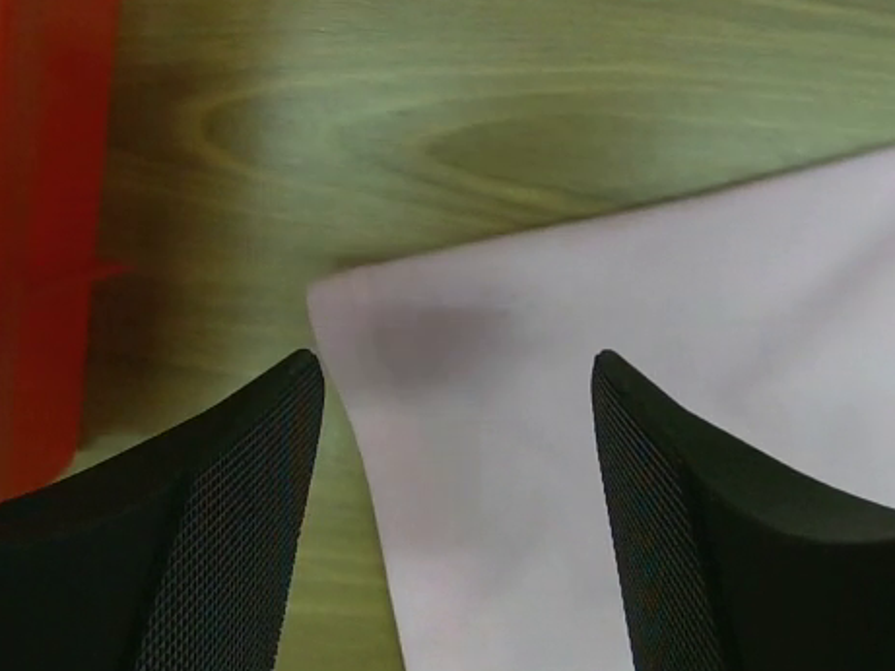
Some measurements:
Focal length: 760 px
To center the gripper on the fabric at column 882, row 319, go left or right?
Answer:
right
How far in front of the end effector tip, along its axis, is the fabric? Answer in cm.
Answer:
3.8 cm
